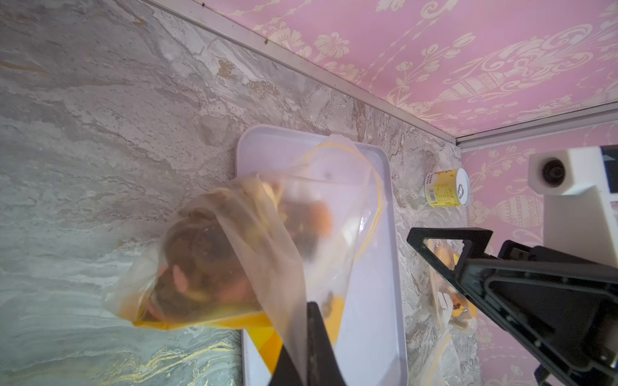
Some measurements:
For a two-finger grasp, how wide is the yellow tin (mm)? Reply in plain English. Maybe 94 mm.
If I'm looking through this camera, how far away is the yellow tin (mm)? Reply in plain English. Roughly 440 mm.
